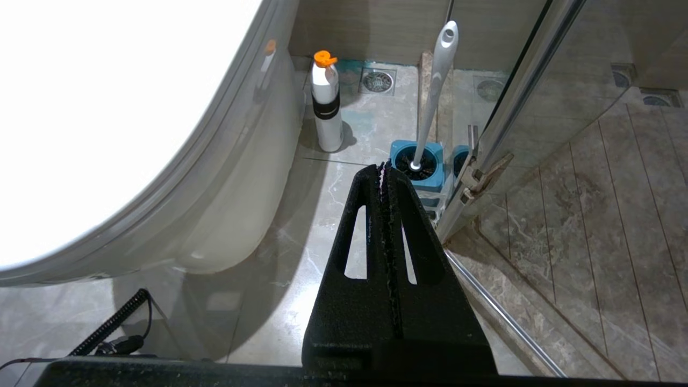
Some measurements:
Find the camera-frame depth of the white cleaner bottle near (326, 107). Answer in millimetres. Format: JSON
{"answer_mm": 703}
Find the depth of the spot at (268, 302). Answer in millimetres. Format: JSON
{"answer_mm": 688}
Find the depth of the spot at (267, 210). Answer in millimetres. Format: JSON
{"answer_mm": 743}
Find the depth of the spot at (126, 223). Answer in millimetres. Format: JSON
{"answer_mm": 336}
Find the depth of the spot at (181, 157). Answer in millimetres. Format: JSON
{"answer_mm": 355}
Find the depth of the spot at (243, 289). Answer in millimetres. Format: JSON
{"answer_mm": 700}
